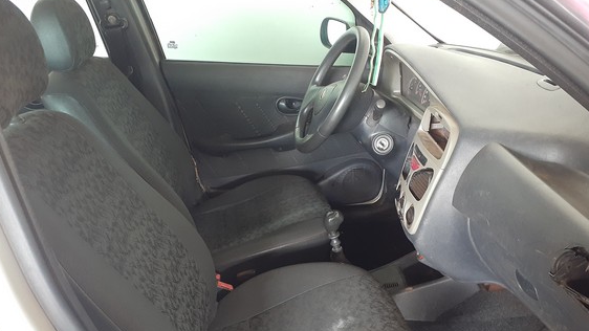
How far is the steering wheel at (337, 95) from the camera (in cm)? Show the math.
Opposite edges: (363, 27), (301, 151)
Actual size ≈ 40.0 cm
Apparent size = sqrt((363 - 301)^2 + (151 - 27)^2) = 139 px
Focal length ≈ 520 px
Distance from the camera = focal length * actual size / apparent size = 520 * 40.0 / 139 = 149.6 cm
